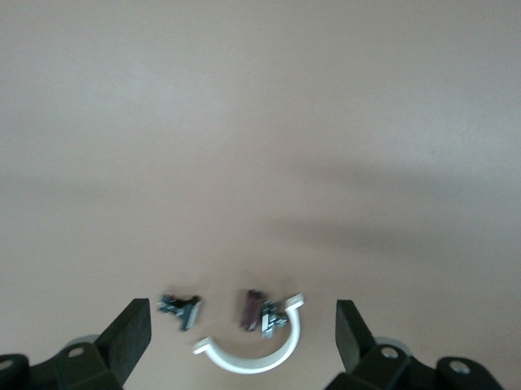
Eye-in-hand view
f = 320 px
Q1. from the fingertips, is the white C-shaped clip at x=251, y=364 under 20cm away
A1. No

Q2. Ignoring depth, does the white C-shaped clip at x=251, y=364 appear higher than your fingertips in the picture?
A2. No

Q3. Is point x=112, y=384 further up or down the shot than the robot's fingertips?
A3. Down

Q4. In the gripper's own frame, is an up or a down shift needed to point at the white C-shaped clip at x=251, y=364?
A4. Down

